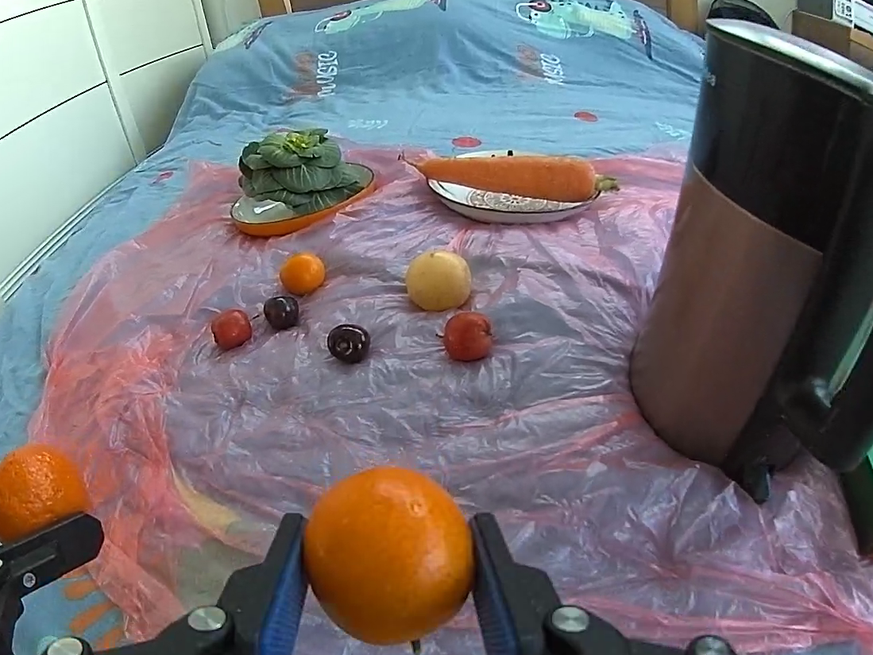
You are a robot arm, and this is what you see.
(1) For my lab report, what is the width of the smoother orange at (385,538)?
A. 0.017 meters B. 0.037 meters
Solution: B
(2) Give the depth of the smoother orange at (385,538) relative to the camera.
A. 0.096 meters B. 0.430 meters C. 0.203 meters D. 0.046 meters
Solution: A
